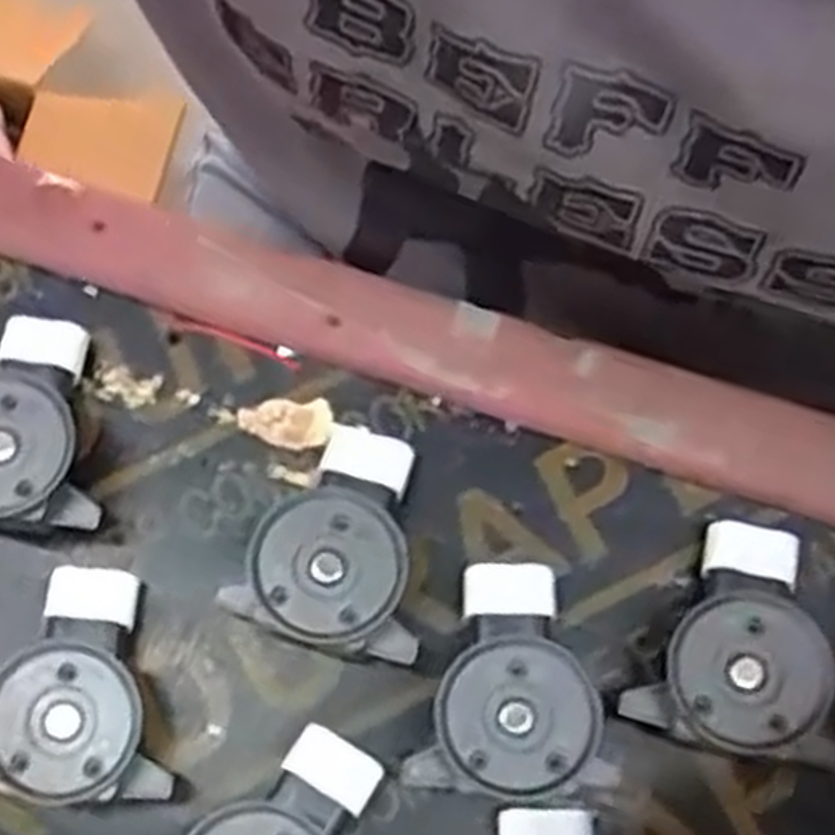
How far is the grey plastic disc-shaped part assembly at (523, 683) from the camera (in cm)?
33.4
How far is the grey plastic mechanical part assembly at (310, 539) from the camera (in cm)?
34.5
